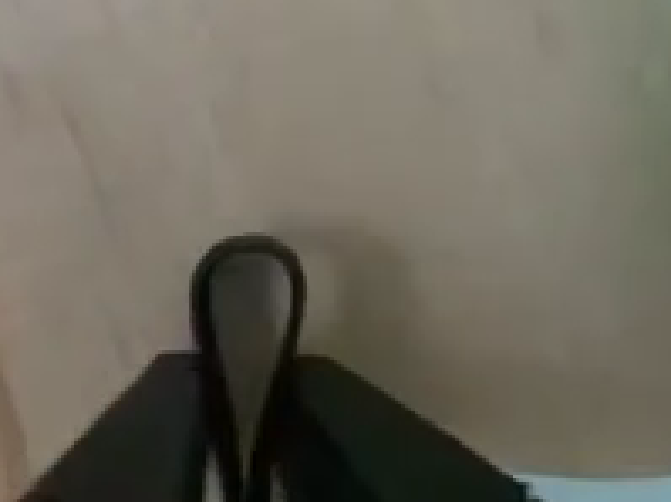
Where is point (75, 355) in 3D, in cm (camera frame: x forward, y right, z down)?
(9.1, -2.2, 0.9)

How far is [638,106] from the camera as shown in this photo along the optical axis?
0.316 feet

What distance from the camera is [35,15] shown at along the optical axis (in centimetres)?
8.8

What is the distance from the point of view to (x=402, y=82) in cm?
9.3

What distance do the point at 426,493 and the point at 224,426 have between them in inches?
0.96

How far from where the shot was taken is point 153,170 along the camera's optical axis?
9.1 cm

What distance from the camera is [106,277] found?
0.09 meters

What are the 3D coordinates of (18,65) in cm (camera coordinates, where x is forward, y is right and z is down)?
(8.8, -2.6, -1.5)

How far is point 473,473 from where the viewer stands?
0.263 ft

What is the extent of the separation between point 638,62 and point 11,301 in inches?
2.21

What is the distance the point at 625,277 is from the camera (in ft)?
0.32

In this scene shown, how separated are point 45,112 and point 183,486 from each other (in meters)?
0.03

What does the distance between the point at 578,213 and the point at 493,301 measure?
1.0 cm

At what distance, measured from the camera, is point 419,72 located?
93 mm

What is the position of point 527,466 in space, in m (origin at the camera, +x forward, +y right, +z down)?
(0.099, 0.016, 0.019)

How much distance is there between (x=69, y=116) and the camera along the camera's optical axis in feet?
0.29

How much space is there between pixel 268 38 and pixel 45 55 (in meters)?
0.02

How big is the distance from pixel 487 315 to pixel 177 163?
0.03m
